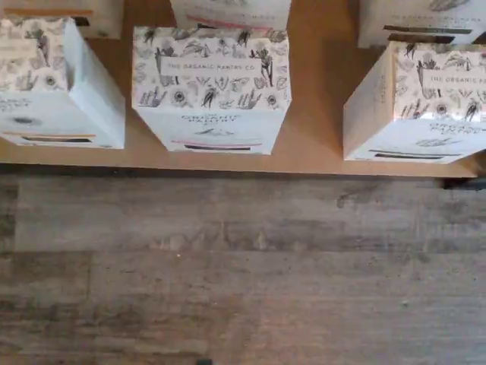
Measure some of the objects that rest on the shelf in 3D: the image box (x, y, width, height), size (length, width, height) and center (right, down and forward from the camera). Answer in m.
- white patterned box: [132, 27, 160, 127]; [0.119, 0.069, 0.188]; [-0.025, -0.073, 0.442] m

